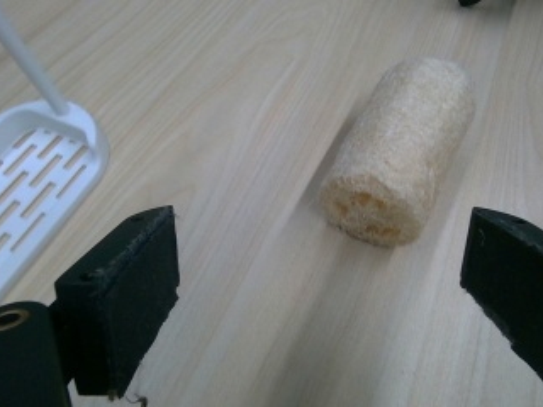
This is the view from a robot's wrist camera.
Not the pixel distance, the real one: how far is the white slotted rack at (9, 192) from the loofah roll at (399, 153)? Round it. about 19 centimeters
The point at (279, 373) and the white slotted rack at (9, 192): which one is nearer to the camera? the point at (279, 373)
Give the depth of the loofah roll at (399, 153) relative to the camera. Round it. about 14 centimeters
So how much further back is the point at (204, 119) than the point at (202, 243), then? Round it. about 4 centimeters
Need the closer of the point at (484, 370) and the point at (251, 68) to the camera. the point at (484, 370)
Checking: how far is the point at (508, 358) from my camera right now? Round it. about 15 centimeters
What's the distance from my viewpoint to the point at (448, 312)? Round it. about 16 centimeters
